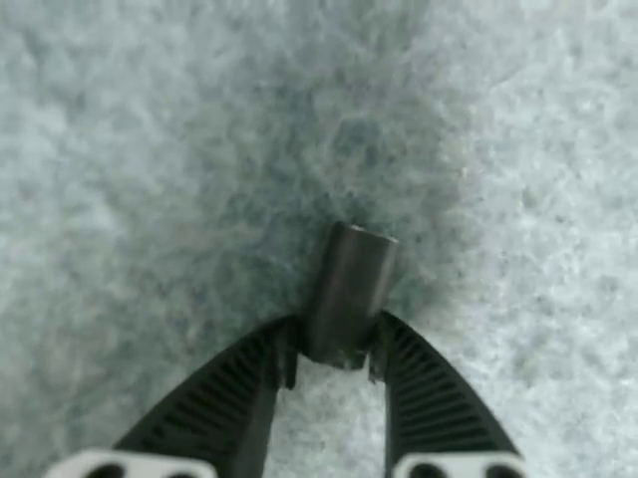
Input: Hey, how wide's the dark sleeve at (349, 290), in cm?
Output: 1.6 cm
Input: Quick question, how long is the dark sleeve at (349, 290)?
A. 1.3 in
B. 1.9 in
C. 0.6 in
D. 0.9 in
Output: A
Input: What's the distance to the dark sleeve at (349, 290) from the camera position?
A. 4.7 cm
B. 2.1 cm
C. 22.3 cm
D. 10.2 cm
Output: D
